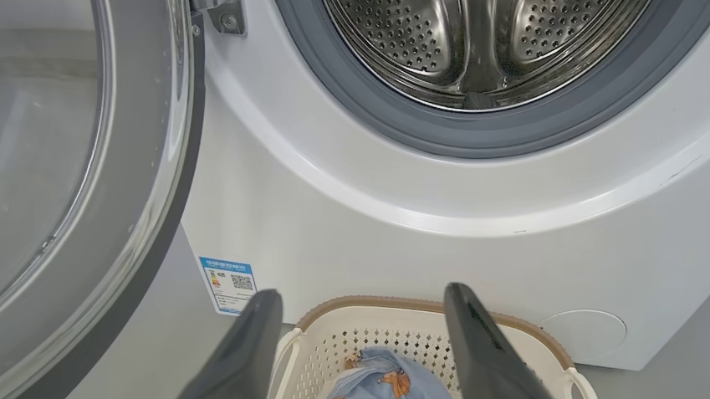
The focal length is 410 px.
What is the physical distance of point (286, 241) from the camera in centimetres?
44.1

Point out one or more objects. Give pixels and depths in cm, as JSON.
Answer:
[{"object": "basket", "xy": [559, 351], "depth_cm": 37.7}]

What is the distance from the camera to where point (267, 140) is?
0.370 m

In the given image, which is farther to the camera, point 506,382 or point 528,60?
point 528,60

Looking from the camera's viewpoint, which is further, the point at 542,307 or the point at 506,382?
the point at 542,307

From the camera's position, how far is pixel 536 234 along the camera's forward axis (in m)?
0.378

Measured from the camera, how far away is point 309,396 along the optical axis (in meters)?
0.436

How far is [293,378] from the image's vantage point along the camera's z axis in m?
0.391

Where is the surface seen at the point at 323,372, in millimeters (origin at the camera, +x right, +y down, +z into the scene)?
(-36, 196, 460)

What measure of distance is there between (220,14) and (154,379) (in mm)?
428

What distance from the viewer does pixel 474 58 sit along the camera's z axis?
33.7 centimetres

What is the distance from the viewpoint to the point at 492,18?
1.045 feet

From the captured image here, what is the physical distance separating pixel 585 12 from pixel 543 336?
28.8cm

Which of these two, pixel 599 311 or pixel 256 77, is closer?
pixel 256 77

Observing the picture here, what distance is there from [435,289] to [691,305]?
262 millimetres

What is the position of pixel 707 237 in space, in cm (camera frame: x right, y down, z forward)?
(31.1, 3.3, 34.5)

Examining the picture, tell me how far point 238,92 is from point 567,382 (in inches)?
15.23

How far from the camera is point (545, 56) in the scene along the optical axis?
0.321m
